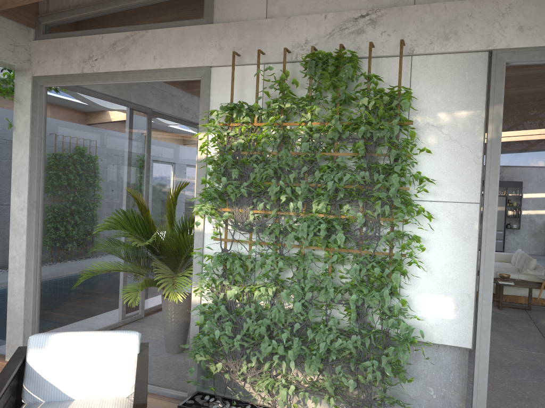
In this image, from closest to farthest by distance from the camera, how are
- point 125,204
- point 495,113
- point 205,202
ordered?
point 495,113 → point 205,202 → point 125,204

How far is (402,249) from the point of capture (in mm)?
3084

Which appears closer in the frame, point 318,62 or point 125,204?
point 318,62

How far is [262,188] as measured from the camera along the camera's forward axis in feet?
11.2

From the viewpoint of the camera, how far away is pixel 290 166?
3282 mm

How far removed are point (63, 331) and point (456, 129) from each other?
3685mm

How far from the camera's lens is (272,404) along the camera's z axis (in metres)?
3.37

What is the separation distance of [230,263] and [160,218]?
0.80m

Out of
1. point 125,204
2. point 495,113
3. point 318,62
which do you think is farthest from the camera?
point 125,204

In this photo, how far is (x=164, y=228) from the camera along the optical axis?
387cm

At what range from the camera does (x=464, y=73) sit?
9.98 feet

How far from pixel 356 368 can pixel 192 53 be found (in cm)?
263

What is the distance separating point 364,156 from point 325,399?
167 centimetres

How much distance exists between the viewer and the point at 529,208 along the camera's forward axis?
2932 mm

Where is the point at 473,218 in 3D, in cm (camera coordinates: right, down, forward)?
(129, 9, 303)

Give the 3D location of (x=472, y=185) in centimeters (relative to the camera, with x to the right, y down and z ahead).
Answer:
(128, -12, 303)

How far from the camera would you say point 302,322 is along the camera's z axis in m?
3.30

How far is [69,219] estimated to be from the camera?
422 cm

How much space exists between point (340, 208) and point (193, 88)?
5.02 ft

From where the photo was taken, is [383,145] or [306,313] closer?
[383,145]

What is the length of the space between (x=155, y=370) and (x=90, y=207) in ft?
4.92

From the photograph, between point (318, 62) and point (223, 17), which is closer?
point (318, 62)

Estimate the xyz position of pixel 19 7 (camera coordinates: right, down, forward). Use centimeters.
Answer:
(-222, -173, 414)
